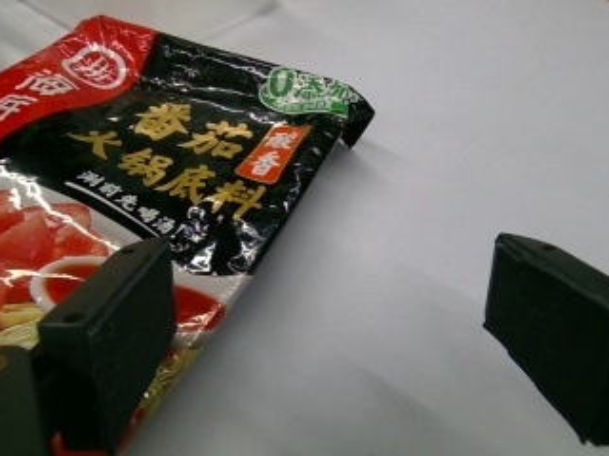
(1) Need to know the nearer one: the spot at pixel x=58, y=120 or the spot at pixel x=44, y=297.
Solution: The spot at pixel x=44, y=297, I think.
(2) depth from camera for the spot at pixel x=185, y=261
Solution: 120 millimeters or so.
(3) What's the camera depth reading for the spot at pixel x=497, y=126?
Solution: It's 214 millimeters away.
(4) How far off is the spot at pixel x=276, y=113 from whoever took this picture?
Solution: I'd say 166 millimeters.
